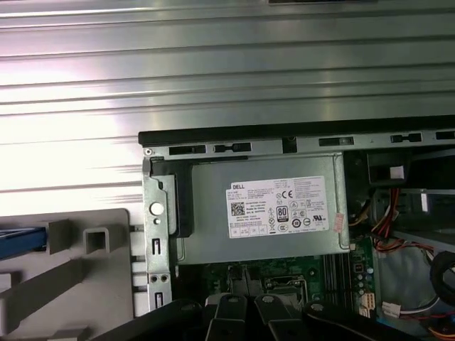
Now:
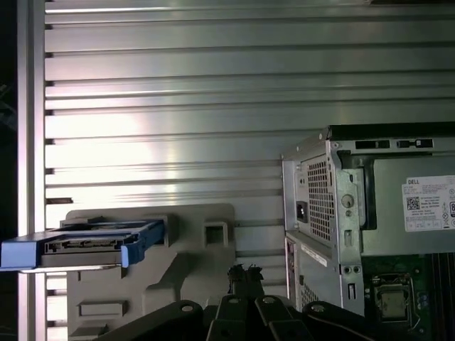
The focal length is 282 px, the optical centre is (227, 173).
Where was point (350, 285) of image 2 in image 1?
[158, 294]
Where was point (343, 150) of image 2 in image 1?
[155, 157]
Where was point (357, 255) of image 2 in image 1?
[164, 264]
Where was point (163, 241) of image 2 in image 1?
[45, 248]
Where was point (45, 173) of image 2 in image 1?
out of view
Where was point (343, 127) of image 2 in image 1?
[155, 133]
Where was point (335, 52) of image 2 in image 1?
[232, 52]
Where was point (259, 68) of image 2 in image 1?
[154, 71]
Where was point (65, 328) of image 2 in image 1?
out of view
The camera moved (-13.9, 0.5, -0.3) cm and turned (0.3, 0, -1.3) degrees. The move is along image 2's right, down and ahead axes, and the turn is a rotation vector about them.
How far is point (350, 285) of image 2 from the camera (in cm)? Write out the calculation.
In image 1: (158, 294)
Lens distortion: small
Without the rotation = (158, 294) rotated by (-0.3, 0, 1.3) degrees = (155, 294)
Disparity in x = 155 - 350 = -195 px
Pixels from centre = 155 - 227 = -72 px
Depth = (focal length * move right - pixels from centre * move ahead) / disparity = (282 * (-13.9) - (-72) * (-0.3)) / (-195) = (-3919.8 - 21.6) / (-195) = -3941.4 / (-195) = 20.2 cm
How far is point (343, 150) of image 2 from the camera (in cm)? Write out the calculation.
In image 1: (155, 157)
Lens distortion: small
Without the rotation = (155, 157) rotated by (-0.3, 0, 1.3) degrees = (155, 157)
Disparity in x = 155 - 343 = -188 px
Pixels from centre = 155 - 227 = -72 px
Depth = (focal length * move right - pixels from centre * move ahead) / disparity = (282 * (-13.9) - (-72) * (-0.3)) / (-188) = (-3919.8 - 21.6) / (-188) = -3941.4 / (-188) = 21.0 cm
